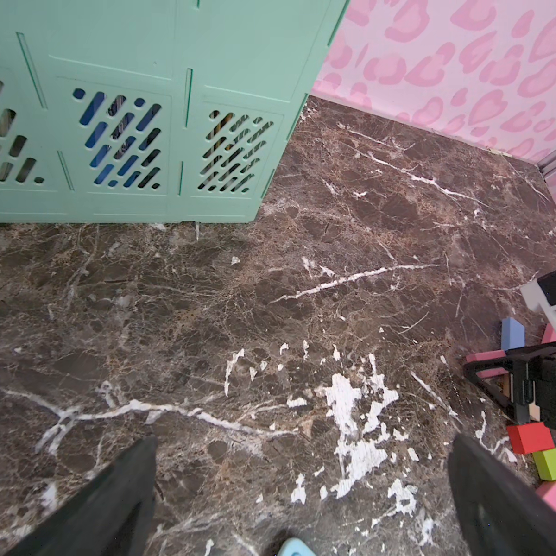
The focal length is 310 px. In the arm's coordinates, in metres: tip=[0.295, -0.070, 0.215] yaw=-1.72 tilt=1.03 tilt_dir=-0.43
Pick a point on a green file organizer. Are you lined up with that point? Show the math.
Green file organizer: at (59, 110)
Where the gripper would land, going straight down: (202, 456)
Gap right in the picture ≈ -0.132 m
Gap up in the picture ≈ 0.176 m
Picture right, in the arm's axes = (cos(yaw), sin(yaw)) = (cos(-1.72), sin(-1.72)) = (-0.149, -0.989)
Picture up, in the arm's axes = (-sin(yaw), cos(yaw)) = (0.989, -0.149)
Move = gap right × picture right + gap up × picture up = -0.132 × (-0.149, -0.989) + 0.176 × (0.989, -0.149) = (0.194, 0.104) m
New position = tip + move = (0.295, -0.070) + (0.194, 0.104) = (0.489, 0.034) m
Distance to move = √(0.194² + 0.104²) = 0.220 m
Lined up (within 0.02 m)? 0.220 ≥ 0.02, so no
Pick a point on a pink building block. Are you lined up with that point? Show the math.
Pink building block: at (488, 373)
Where the gripper would land, going straight down: (202, 456)
Gap right in the picture ≈ 0.321 m
Gap up in the picture ≈ 0.084 m
Picture right, in the arm's axes = (cos(yaw), sin(yaw)) = (cos(-1.72), sin(-1.72)) = (-0.149, -0.989)
Picture up, in the arm's axes = (-sin(yaw), cos(yaw)) = (0.989, -0.149)
Move = gap right × picture right + gap up × picture up = 0.321 × (-0.149, -0.989) + 0.084 × (0.989, -0.149) = (0.035, -0.330) m
New position = tip + move = (0.295, -0.070) + (0.035, -0.330) = (0.330, -0.400) m
Distance to move = √(0.035² + (-0.330)²) = 0.332 m
Lined up (within 0.02 m)? 0.332 ≥ 0.02, so no
